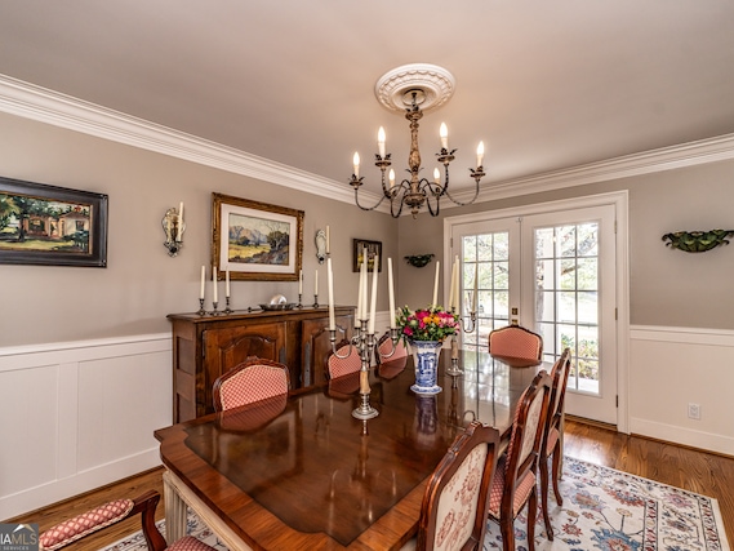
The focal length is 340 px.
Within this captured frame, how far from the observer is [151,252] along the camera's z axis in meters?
2.47

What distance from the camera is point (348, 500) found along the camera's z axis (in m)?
0.92

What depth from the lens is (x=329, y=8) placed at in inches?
54.0

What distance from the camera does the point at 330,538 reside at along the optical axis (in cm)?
77

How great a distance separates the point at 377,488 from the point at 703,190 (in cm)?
346

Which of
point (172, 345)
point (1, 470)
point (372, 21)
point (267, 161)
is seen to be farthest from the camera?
point (267, 161)

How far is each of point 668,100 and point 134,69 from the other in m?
3.01

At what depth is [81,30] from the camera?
1.50m

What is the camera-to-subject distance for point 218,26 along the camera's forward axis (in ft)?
4.81

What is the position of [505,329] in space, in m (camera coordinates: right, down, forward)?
(1.20, 0.47, 2.98)

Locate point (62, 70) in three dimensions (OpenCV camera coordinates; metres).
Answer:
(-1.58, -1.06, 1.78)

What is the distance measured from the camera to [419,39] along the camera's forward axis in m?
1.52

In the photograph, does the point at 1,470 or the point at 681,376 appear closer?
the point at 1,470

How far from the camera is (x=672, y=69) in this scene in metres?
1.74

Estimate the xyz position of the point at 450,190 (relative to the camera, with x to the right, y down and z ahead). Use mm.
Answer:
(1020, -1035, 4163)

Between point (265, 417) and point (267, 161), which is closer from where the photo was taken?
point (265, 417)

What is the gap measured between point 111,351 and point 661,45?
3.49m

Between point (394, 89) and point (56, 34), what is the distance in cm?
155

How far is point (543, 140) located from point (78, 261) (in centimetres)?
332

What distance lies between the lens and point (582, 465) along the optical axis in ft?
8.33

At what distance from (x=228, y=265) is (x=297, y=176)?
1.13 meters

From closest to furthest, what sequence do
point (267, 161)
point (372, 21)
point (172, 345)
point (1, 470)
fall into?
point (372, 21) < point (1, 470) < point (172, 345) < point (267, 161)

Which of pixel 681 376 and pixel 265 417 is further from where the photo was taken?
pixel 681 376
